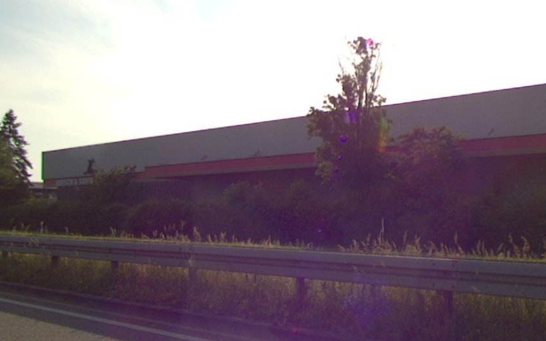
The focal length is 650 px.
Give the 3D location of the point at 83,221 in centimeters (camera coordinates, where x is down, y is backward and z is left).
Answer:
(417, -5544, 1573)

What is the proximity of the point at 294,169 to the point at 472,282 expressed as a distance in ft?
134

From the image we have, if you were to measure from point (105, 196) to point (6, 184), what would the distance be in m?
18.7

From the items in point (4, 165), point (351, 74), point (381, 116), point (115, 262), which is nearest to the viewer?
point (115, 262)

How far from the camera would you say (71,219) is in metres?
57.2

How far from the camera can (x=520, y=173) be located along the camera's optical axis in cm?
3942

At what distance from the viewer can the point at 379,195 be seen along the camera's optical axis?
35206 mm

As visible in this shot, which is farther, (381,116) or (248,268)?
(381,116)

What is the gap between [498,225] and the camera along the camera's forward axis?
95.1ft

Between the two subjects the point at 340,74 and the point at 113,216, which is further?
the point at 113,216

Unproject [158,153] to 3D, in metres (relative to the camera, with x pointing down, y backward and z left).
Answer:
(-1.57, -65.74, 11.29)

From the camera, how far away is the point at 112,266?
1037 centimetres

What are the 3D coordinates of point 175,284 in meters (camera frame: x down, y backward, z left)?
(1.50, -8.84, 1.31)

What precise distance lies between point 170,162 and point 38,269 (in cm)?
5295

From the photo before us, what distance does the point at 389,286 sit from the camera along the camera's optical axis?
6.76 meters

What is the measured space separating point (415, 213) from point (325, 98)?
8479 mm

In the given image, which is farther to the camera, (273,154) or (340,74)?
(273,154)

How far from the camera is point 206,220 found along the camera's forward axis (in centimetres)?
4406

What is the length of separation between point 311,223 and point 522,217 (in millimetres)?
12678

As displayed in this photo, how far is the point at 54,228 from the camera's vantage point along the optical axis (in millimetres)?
59782

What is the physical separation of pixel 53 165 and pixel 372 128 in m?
55.1

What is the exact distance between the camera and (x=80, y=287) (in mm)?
10106

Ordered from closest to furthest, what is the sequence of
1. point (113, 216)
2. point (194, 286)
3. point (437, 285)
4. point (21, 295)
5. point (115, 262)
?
point (437, 285) → point (194, 286) → point (115, 262) → point (21, 295) → point (113, 216)
